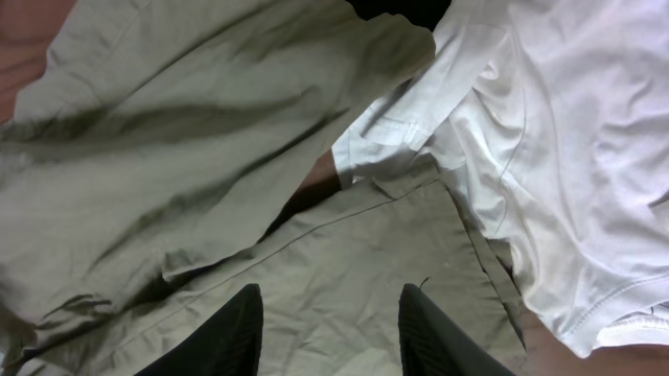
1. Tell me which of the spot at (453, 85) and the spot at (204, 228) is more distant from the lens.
Probably the spot at (204, 228).
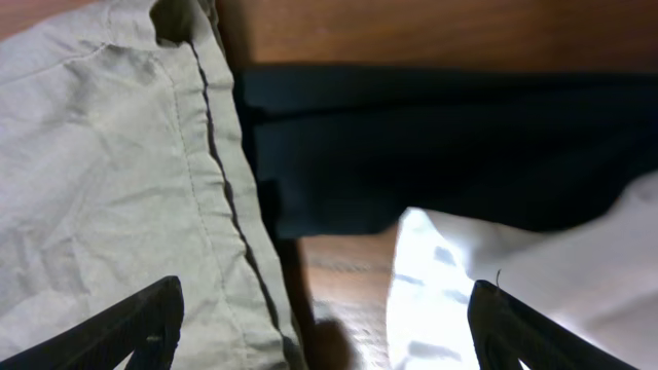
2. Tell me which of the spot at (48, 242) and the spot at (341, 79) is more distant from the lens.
Probably the spot at (48, 242).
